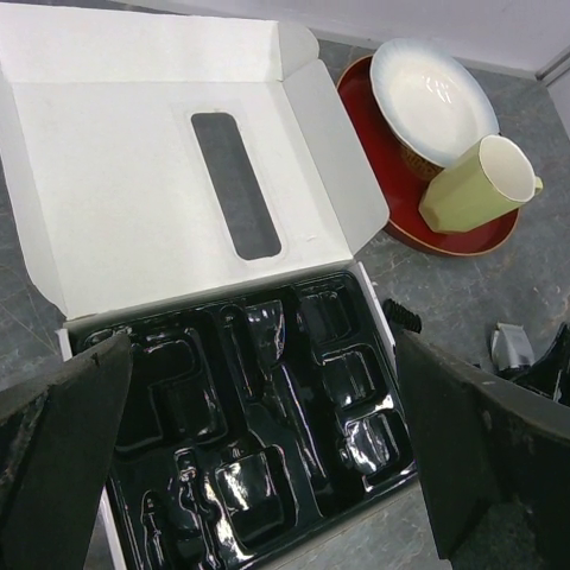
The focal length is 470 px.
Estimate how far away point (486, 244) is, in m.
0.594
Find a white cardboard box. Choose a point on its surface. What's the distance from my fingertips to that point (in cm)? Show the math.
Where the fingertips would meet: pixel (262, 344), depth ≈ 14.9 cm
White cardboard box: pixel (96, 92), depth ≈ 39.8 cm
Ahead = object depth − fingertip depth = 39.8 − 14.9 = 24.9 cm
Right of the fingertips ≈ -14.6 cm
Down from the fingertips ≈ -18.6 cm
Distance = √(ahead² + right² + down²) = √(24.9² + (-14.6)² + (-18.6)²) = 34.3 cm
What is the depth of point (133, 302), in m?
0.349
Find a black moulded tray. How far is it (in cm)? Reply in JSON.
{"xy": [263, 430], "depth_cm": 36.5}
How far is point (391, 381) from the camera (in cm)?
42.0
